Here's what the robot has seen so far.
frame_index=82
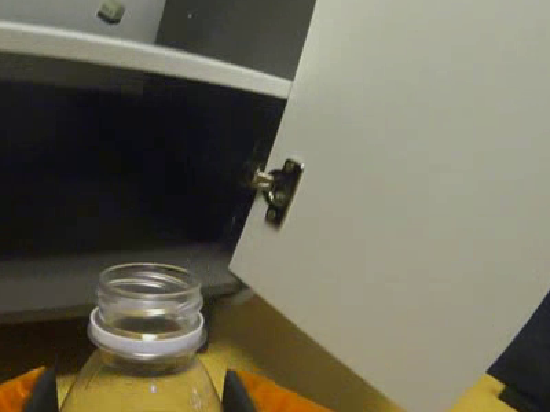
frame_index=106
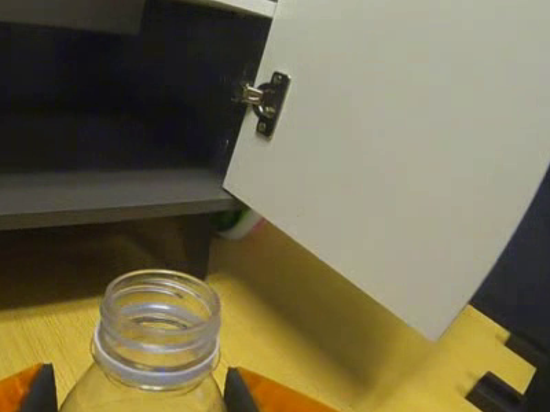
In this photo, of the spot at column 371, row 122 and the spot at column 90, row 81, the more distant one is the spot at column 90, row 81.
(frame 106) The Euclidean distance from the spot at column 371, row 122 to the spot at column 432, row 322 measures 156 mm.
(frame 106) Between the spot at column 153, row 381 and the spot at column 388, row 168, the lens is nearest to the spot at column 153, row 381.
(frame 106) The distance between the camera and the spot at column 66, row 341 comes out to 305 mm.
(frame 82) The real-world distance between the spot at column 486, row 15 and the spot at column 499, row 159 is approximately 102 mm.
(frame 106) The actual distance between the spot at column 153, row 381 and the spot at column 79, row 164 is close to 277 mm.
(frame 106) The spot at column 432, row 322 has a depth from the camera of 276 mm.
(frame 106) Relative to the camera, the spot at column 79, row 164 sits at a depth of 335 mm.
